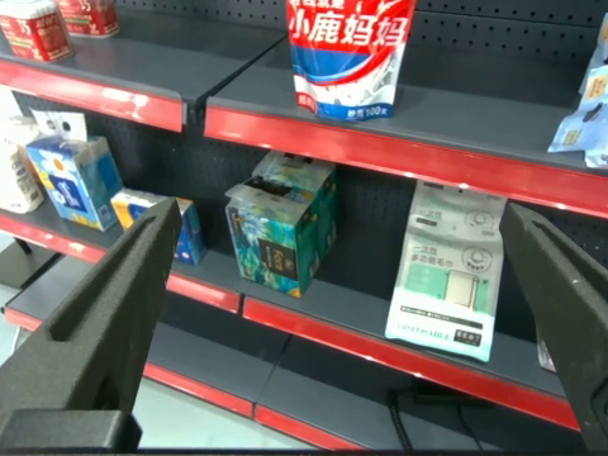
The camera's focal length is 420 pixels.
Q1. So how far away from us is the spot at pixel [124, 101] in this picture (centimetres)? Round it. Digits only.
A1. 55

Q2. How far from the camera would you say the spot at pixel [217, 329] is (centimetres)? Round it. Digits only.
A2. 108

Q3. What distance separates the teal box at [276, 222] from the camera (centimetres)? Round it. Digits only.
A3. 65

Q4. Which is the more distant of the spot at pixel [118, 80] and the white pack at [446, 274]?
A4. white pack at [446, 274]

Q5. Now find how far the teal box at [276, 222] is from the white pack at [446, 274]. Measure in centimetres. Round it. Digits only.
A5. 30

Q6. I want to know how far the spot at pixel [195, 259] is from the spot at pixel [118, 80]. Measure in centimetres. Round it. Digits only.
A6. 36

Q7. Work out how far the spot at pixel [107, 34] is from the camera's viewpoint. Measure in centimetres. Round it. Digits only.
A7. 67

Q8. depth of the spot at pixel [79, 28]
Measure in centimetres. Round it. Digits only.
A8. 66

